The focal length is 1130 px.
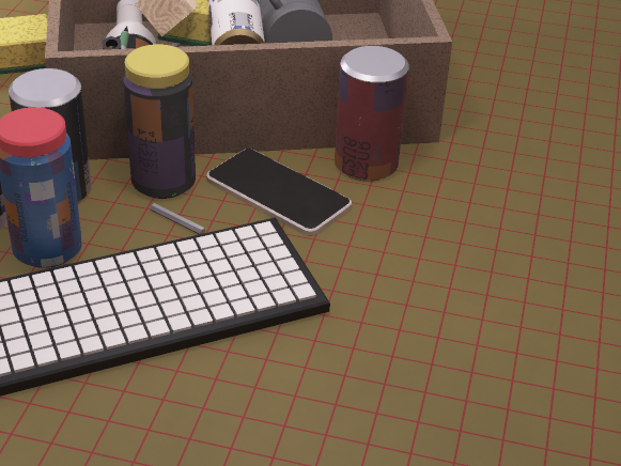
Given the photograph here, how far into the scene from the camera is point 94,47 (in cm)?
133.4

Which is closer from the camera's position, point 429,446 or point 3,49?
point 429,446

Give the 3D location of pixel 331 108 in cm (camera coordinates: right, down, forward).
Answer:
(2.2, -12.8, 116.2)

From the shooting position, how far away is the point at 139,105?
3.417 feet

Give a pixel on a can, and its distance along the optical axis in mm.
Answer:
(370, 112), 1092 mm

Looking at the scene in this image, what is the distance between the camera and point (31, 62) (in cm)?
128.6

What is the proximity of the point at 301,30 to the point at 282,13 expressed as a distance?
0.03 m

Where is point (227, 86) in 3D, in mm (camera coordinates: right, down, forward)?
(-83, -146, 1128)

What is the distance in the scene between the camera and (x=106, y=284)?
0.98m

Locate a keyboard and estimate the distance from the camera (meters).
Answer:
(97, 314), 0.951 meters

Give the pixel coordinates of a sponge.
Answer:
(9, 43)

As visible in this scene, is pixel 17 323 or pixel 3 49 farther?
pixel 3 49

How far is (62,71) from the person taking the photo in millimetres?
1059

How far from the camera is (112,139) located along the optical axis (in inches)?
45.18

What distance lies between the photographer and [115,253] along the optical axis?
40.16 inches

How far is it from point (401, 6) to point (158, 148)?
0.38 meters

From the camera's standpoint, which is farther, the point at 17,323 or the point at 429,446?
the point at 17,323

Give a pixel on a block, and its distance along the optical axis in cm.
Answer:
(166, 3), 116.9 cm

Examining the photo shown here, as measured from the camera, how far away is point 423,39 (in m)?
1.14

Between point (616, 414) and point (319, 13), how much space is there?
570 millimetres

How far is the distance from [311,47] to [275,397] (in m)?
0.38
